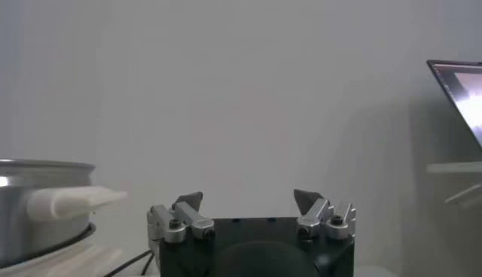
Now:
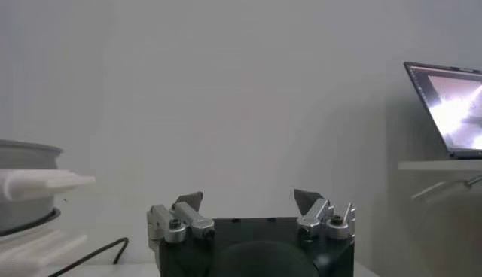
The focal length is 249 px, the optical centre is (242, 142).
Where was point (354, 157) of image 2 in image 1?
[379, 161]
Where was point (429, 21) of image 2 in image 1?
[452, 16]
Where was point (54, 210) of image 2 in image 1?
[90, 225]
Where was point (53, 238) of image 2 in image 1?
[92, 253]
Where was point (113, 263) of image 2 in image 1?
[141, 274]
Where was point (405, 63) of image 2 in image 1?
[428, 61]
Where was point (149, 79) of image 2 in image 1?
[170, 92]
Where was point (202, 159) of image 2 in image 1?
[225, 169]
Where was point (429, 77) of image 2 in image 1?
[456, 74]
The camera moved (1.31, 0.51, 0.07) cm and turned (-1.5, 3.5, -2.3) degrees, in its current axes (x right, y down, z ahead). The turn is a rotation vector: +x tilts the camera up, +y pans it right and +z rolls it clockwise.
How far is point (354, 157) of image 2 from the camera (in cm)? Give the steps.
Same point in image 1: (379, 161)
Lens distortion: small
Without the rotation = (379, 161) rotated by (1.5, -3.5, 2.3) degrees = (359, 159)
Shift in x = 359 - 354 = 5 px, too small to triangulate
Depth ≈ 61.3 cm
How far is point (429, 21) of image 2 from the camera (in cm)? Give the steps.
Same point in image 1: (452, 16)
Lens distortion: small
Without the rotation = (452, 16) rotated by (1.5, -3.5, 2.3) degrees = (434, 22)
Shift in x = 434 - 429 = 5 px, too small to triangulate
Depth ≈ 69.1 cm
